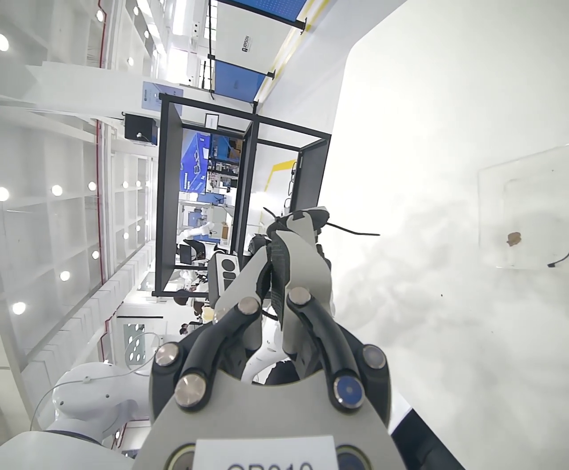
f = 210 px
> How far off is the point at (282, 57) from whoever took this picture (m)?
3.144
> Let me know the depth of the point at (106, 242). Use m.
3.984
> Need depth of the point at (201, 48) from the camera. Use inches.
154.0
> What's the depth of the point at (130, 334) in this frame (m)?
4.476
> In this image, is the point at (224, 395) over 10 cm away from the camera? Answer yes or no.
No.
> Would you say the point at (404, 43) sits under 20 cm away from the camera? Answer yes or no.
No.
